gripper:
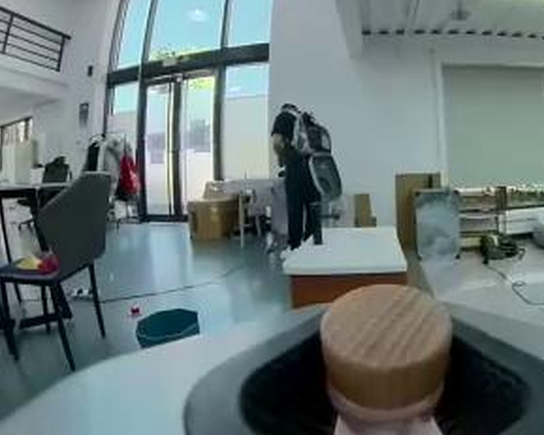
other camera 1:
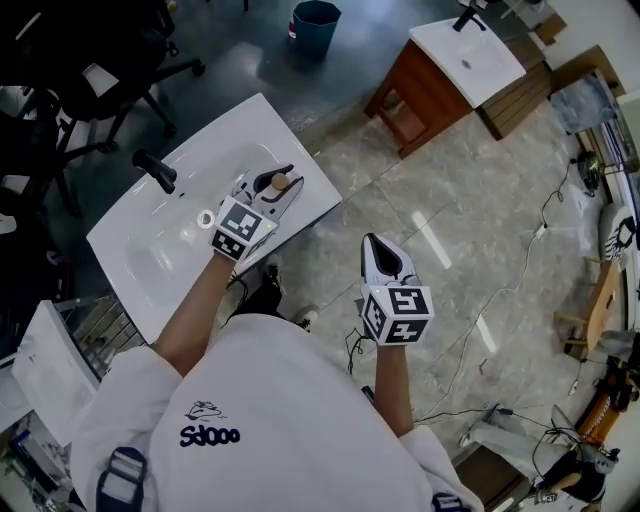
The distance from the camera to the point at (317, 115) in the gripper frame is 12 feet.
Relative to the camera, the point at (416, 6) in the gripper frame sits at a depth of 7 feet.
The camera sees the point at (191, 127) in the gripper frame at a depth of 16 feet.
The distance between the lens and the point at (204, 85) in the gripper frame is 15 feet.
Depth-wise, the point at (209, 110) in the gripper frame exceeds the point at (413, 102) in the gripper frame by 5 feet.
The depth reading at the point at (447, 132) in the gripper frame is 10 feet.
